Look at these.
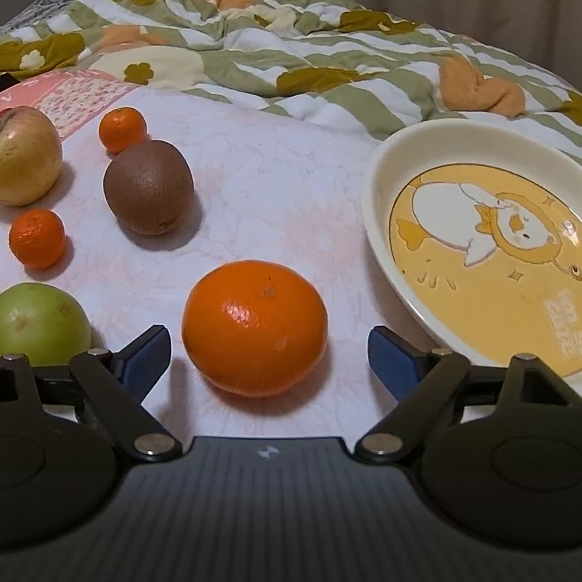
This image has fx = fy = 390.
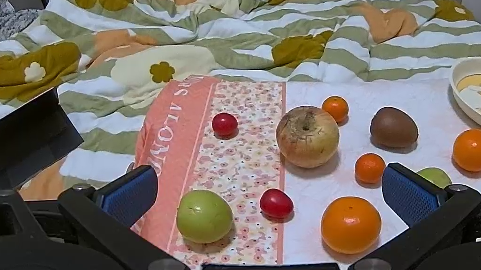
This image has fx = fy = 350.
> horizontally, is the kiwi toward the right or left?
right
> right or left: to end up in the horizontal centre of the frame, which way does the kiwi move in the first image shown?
right
